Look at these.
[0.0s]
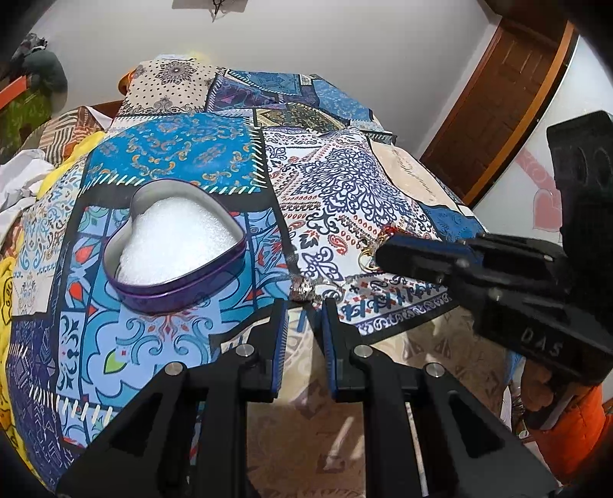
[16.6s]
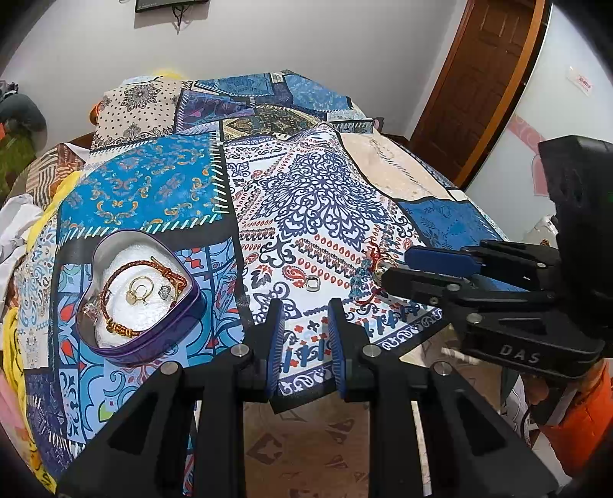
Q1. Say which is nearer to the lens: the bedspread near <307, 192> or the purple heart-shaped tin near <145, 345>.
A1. purple heart-shaped tin

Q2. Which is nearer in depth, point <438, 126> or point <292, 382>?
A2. point <292, 382>

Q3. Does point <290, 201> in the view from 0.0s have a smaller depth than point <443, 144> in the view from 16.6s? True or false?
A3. true

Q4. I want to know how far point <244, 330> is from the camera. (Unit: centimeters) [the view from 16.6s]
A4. 12.8

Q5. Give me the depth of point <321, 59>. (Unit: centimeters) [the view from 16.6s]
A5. 118.7

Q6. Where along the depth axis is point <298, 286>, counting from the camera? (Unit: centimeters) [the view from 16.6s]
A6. 15.3

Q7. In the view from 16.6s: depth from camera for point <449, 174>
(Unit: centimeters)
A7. 159.0

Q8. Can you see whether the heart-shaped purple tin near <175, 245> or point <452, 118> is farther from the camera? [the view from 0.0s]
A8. point <452, 118>

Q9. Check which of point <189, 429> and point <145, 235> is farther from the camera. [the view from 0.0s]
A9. point <145, 235>

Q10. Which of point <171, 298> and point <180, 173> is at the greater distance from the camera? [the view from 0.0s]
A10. point <180, 173>

